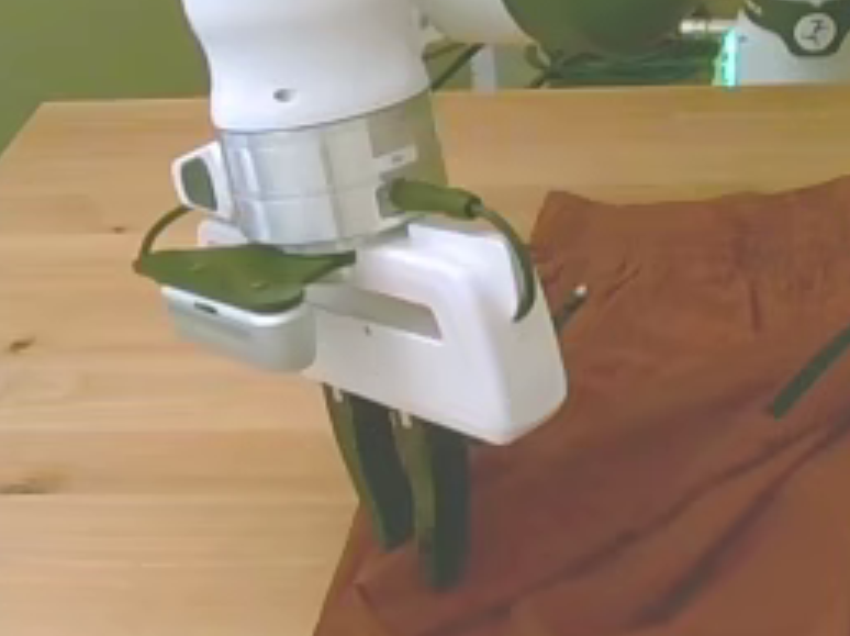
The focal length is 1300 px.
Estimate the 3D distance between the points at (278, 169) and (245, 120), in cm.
2.2
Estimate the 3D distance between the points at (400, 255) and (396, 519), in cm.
16.7
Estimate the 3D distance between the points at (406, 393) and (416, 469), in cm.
4.6
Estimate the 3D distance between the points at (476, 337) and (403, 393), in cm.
6.4
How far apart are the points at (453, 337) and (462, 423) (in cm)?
3.8
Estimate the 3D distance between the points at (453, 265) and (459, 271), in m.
0.004
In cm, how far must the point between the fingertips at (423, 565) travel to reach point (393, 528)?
2.1
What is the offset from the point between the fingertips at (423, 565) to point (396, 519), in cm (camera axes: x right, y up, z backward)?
-1.3, 2.0, -0.5
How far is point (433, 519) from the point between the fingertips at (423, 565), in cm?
4.8
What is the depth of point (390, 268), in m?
0.496
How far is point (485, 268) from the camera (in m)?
0.477
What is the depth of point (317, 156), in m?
0.487
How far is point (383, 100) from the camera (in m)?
0.494
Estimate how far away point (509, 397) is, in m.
0.481
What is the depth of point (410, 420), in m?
0.537
